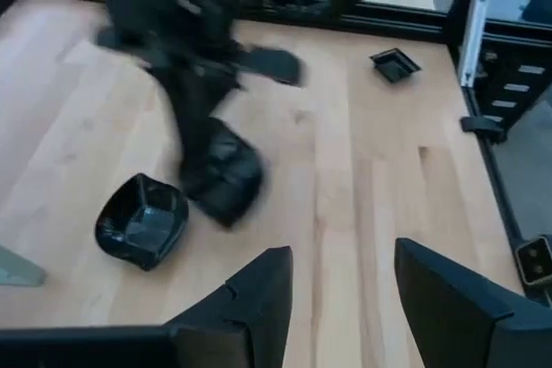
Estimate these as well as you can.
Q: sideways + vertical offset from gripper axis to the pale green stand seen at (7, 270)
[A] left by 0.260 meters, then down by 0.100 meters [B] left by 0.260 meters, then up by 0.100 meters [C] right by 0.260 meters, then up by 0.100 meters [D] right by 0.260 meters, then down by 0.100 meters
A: [A]
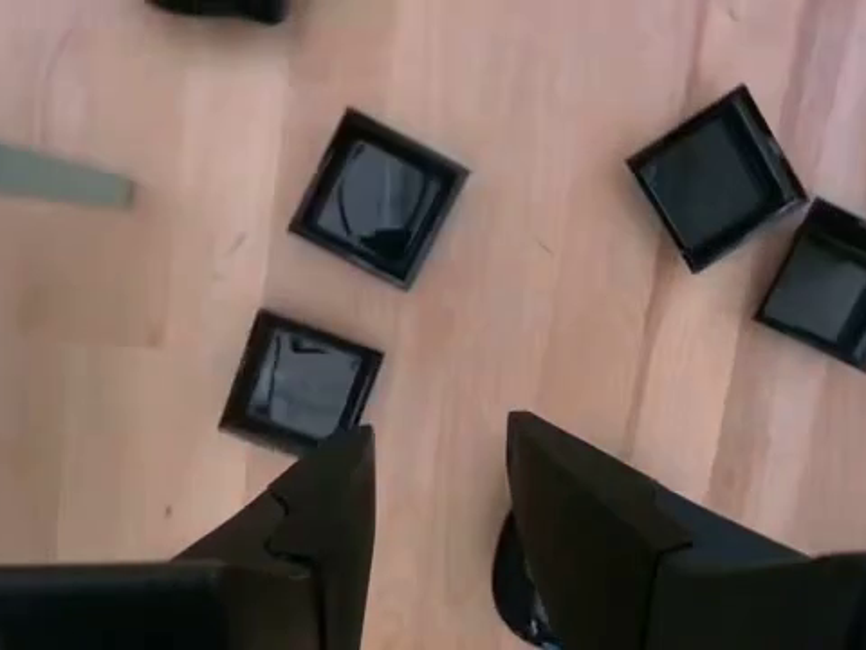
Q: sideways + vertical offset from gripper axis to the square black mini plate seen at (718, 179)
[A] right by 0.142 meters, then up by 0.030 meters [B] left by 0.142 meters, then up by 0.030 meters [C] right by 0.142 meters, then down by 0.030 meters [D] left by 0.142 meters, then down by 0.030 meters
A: [A]
